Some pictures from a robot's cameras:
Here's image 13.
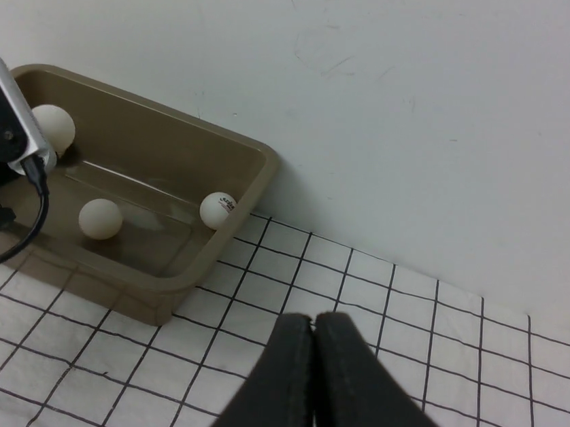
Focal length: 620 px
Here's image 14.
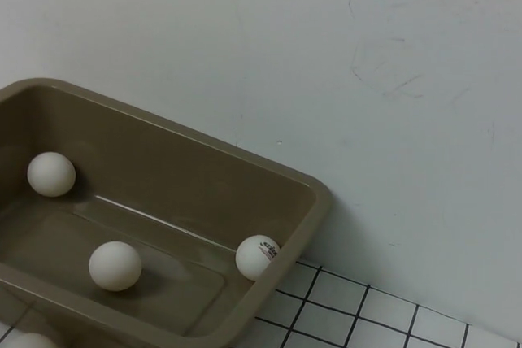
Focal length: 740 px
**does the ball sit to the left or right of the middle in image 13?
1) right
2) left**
2

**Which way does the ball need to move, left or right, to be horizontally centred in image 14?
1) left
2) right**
2

